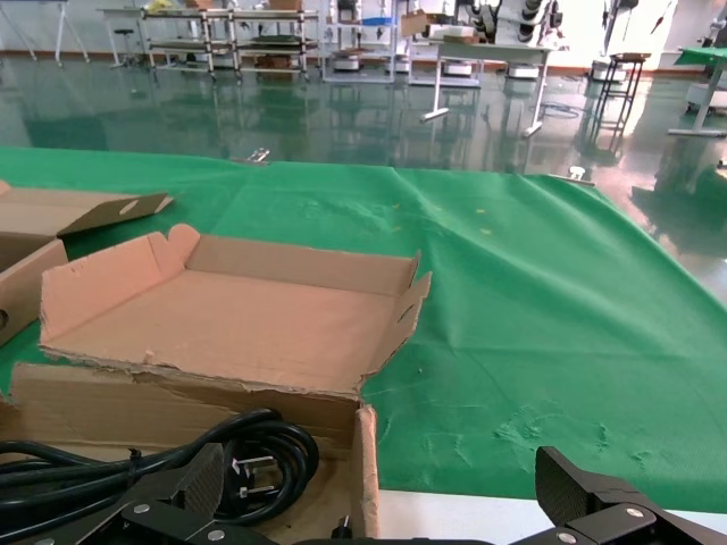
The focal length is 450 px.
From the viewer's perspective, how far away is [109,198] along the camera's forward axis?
0.589m

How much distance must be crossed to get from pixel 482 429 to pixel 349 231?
29.9 centimetres

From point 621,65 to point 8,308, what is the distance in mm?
4730

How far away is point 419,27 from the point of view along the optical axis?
3122 mm

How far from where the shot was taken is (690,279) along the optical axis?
43.5 cm

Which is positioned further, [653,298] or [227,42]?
[227,42]

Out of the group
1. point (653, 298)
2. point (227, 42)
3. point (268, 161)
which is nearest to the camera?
point (653, 298)

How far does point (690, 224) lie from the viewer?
2.032 meters

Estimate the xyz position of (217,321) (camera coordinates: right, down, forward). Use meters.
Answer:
(-0.116, 0.037, 0.348)

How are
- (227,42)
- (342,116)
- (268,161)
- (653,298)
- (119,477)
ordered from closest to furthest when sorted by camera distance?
(119,477)
(653,298)
(268,161)
(342,116)
(227,42)

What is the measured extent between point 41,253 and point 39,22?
241.02 inches

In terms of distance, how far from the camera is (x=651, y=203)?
2241 millimetres

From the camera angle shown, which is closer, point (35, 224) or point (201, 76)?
point (35, 224)

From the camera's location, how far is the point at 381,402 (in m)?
0.308

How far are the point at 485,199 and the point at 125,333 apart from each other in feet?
1.519

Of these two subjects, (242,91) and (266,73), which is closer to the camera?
(242,91)

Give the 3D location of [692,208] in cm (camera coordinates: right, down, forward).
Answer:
(161.6, -32.8, 217.7)

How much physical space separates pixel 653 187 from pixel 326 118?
7.596 feet

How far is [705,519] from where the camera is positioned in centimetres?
23.4

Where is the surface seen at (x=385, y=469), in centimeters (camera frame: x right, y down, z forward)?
(1.2, 11.6, 26.3)

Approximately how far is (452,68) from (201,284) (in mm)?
4363

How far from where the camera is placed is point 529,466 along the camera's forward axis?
0.868ft

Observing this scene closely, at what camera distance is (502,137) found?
3064 mm
